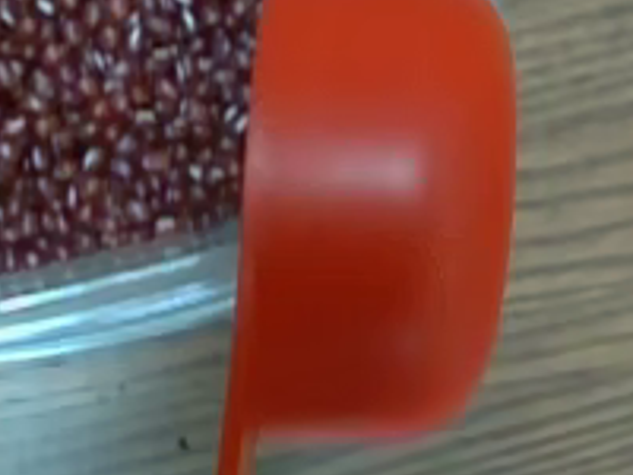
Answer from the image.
Query: Please estimate how far the red scoop located at column 365, row 197 lies from pixel column 17, row 121. [metres]
Result: approx 0.160 metres
Query: If you measured from the camera, how much farther would pixel column 495, row 410 be than pixel column 292, row 216? [metres]
Result: by 0.193 metres
Query: What's the spatial distance between pixel column 270, row 213 and pixel column 495, row 410? [metres]
Result: My estimate is 0.208 metres.
Query: Which sits closer to the camera, the red scoop located at column 365, row 197 or pixel column 17, row 121, in this frame?
Result: The red scoop located at column 365, row 197, I think.
Query: Kindly provide the distance between pixel column 292, row 216 and pixel column 134, row 112. [metres]
Result: 0.157 metres or so.
Query: Which one is deeper in the image, pixel column 270, row 213 or pixel column 134, row 112?
Result: The more distant is pixel column 134, row 112.
Query: how about pixel column 213, row 220, is it farther than 0.33 metres from the camera
Yes or no?
Result: No
